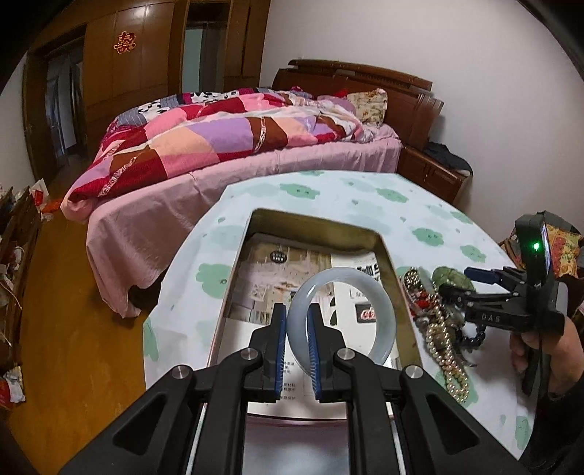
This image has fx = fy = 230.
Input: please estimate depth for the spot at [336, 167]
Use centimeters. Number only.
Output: 109.8
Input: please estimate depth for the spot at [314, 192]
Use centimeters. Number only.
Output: 37.1
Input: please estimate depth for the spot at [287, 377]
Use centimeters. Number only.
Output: 15.4
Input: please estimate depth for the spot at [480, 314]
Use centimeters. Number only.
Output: 15.7
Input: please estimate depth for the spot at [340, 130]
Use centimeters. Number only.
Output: 116.9
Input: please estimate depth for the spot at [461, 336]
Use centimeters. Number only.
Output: 18.8
